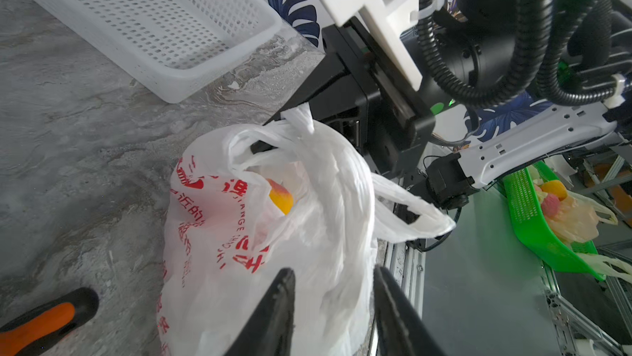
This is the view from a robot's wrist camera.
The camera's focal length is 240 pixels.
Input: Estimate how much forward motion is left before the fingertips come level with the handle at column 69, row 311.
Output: Roughly 5.8 centimeters ahead of the tips.
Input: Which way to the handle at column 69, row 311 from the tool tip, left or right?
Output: left
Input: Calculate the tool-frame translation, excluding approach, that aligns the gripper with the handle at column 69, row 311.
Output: The gripper should go 22.4 centimeters left and 11.9 centimeters down.
